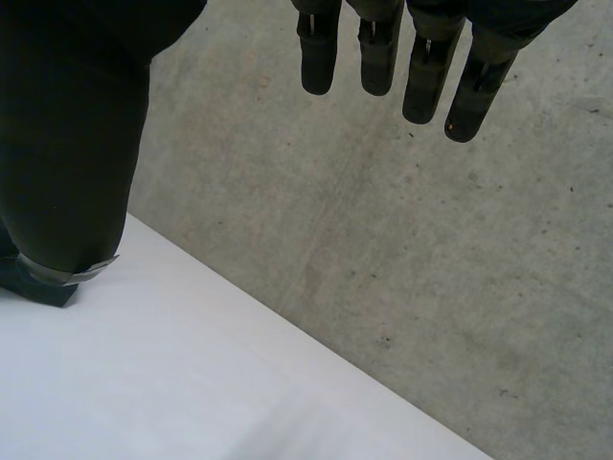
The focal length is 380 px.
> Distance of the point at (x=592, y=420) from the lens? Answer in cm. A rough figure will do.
57 centimetres
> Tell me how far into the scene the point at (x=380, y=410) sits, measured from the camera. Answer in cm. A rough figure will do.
60 centimetres
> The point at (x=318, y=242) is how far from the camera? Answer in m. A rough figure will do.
0.74 metres
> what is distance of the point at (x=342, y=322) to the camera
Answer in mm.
719 millimetres
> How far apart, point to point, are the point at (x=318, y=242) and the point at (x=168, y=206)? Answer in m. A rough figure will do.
0.38 metres
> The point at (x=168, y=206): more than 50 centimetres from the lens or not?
Yes
